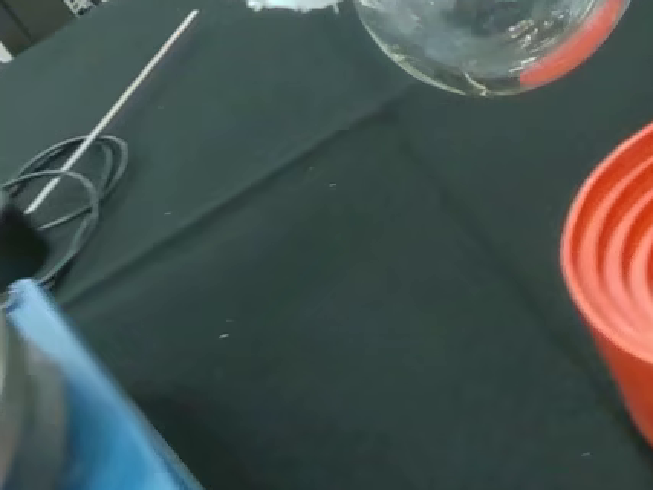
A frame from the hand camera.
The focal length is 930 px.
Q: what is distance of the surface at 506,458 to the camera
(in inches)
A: roughly 10.4 inches
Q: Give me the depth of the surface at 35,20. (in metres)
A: roughly 3.005 metres
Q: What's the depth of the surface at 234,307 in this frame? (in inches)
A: roughly 14.5 inches
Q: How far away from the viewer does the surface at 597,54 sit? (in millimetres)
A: roughly 377 millimetres
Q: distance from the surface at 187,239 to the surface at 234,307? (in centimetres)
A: roughly 6.1 centimetres
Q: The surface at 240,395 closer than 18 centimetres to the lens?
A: no
